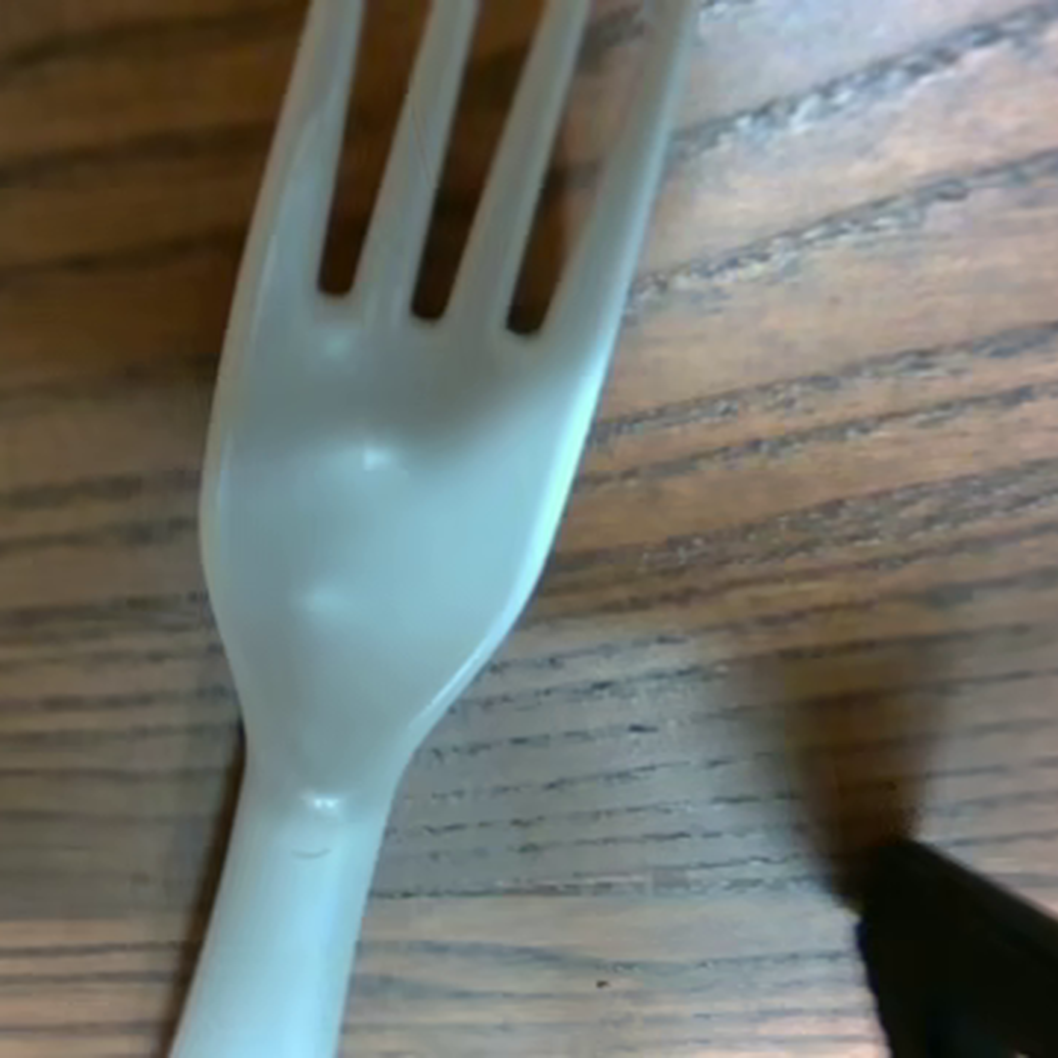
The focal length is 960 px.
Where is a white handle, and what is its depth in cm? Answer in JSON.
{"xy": [307, 839], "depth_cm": 9.2}
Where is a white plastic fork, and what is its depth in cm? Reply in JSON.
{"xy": [398, 421], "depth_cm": 6.8}
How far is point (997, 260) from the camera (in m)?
0.063
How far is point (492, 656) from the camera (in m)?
0.081
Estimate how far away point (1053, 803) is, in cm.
8.8
